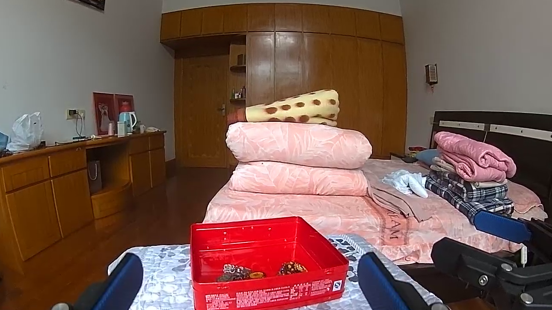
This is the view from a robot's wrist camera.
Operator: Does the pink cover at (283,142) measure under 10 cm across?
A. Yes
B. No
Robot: B
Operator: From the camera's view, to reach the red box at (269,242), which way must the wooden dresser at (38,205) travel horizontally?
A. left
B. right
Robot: B
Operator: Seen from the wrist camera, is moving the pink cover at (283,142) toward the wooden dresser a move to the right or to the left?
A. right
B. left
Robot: B
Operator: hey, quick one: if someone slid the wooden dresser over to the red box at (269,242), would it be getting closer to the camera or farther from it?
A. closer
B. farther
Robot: A
